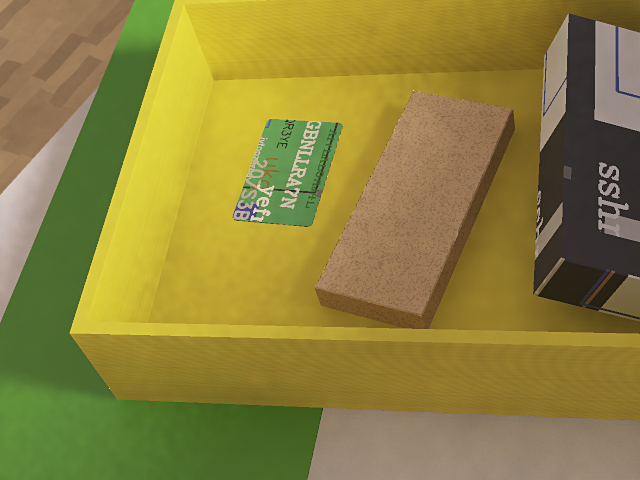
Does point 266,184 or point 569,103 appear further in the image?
point 266,184

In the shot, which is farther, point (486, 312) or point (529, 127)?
point (529, 127)

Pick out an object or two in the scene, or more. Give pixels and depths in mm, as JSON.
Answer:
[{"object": "card", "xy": [288, 172], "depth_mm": 734}]

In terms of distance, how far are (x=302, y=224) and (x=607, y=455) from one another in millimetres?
235

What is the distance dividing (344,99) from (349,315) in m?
0.173

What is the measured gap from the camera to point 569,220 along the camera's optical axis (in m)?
0.583

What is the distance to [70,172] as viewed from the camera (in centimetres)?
77.9

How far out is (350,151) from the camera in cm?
73.5

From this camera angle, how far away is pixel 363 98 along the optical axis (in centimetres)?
76.1

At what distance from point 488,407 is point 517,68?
0.829 feet

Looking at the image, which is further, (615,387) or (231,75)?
(231,75)

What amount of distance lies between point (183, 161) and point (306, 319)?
15.1 cm

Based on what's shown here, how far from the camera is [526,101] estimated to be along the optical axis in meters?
0.730

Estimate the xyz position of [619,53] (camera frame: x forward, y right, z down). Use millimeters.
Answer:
(659, 175, -109)

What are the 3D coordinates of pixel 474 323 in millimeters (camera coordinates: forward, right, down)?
(640, 88, 47)

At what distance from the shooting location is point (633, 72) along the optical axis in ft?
2.141

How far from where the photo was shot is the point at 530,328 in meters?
0.631

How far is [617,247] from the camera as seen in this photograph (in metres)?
0.580
